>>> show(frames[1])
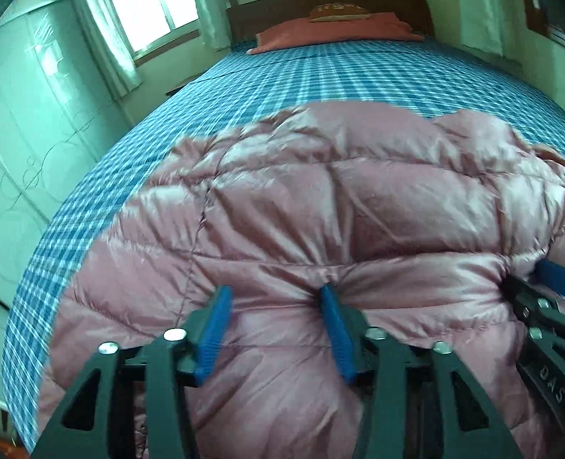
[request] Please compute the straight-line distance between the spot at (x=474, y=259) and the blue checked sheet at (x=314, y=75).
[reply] Approximately 49.4 cm
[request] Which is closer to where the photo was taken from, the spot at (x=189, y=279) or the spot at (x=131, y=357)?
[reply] The spot at (x=131, y=357)
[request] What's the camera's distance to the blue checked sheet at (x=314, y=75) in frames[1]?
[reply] Approximately 43.5 cm
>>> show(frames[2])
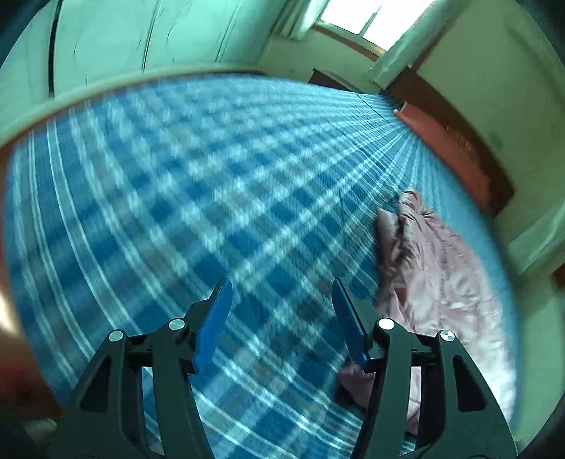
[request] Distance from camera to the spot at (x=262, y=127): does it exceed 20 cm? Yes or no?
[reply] Yes
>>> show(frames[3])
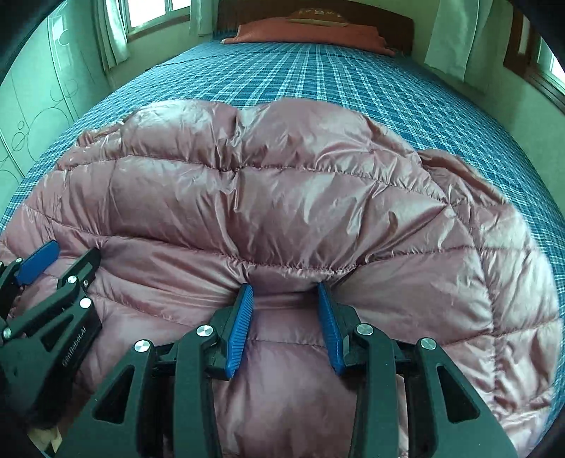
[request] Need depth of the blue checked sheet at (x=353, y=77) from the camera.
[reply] Approximately 41.1 cm
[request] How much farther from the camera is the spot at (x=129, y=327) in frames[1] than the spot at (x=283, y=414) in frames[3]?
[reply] 2.9 cm
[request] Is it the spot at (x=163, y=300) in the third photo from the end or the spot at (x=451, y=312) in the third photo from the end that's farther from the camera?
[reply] The spot at (x=163, y=300) in the third photo from the end
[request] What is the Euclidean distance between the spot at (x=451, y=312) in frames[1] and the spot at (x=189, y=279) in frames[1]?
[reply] Approximately 13.4 cm
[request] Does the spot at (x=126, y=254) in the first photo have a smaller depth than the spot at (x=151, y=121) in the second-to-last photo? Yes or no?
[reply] Yes
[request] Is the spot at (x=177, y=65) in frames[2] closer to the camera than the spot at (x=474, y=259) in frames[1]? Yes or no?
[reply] No
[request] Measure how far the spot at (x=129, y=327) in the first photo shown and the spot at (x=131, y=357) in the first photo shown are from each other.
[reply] Approximately 4.9 cm
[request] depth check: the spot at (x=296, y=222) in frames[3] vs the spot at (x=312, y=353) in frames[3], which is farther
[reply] The spot at (x=296, y=222) in frames[3]
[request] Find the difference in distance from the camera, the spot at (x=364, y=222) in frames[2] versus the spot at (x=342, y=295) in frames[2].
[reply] Approximately 15.5 cm
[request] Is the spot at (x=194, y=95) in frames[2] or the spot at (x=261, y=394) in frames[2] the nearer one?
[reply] The spot at (x=261, y=394) in frames[2]
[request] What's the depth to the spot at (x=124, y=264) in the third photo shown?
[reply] Approximately 10.7 cm
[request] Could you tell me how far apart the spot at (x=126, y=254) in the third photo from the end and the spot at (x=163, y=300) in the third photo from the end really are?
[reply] Approximately 4.5 cm
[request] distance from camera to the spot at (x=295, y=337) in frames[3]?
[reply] Approximately 10.0 cm
